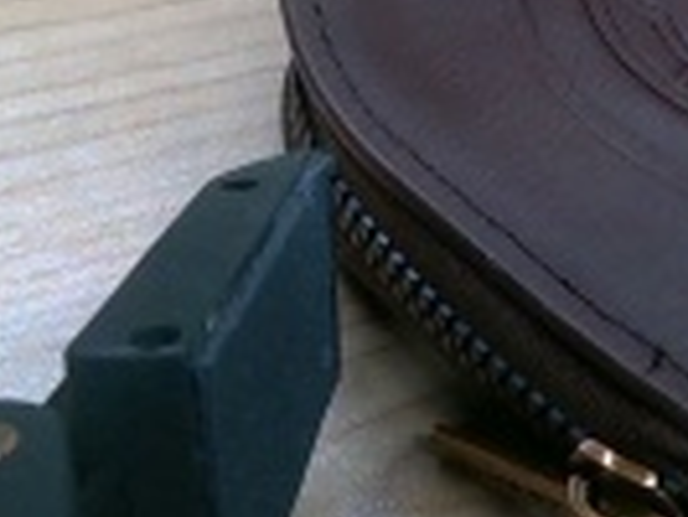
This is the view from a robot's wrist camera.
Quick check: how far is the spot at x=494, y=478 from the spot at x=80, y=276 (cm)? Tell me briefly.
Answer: About 5.2 cm, straight-line.
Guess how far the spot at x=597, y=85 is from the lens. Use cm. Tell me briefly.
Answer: Somewhere near 11.4 cm.
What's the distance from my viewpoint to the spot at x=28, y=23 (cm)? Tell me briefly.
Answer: 15.2 cm.
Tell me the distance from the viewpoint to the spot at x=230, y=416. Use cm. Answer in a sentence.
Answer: It's about 7.4 cm away.
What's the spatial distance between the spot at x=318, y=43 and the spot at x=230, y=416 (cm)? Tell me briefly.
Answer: Approximately 4.9 cm.
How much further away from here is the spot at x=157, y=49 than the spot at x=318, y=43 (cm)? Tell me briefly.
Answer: By about 3.9 cm.
